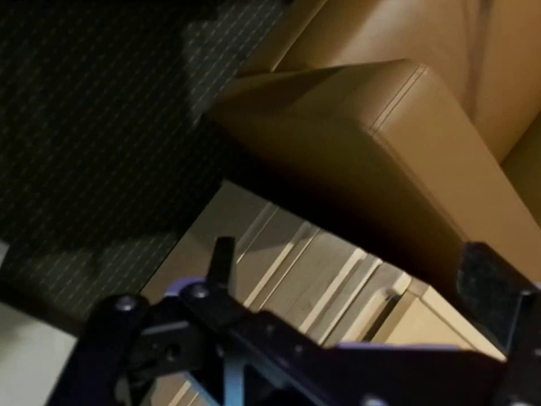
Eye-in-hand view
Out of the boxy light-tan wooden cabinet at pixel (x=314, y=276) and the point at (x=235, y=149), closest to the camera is the boxy light-tan wooden cabinet at pixel (x=314, y=276).
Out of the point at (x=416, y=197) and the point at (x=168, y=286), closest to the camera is the point at (x=416, y=197).
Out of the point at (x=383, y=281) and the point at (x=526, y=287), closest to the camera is the point at (x=526, y=287).
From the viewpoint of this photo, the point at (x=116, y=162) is 96.7 centimetres away.
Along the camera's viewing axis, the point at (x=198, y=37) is 97.7 centimetres out.
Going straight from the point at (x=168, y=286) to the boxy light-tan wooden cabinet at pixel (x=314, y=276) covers 44.4 centimetres.
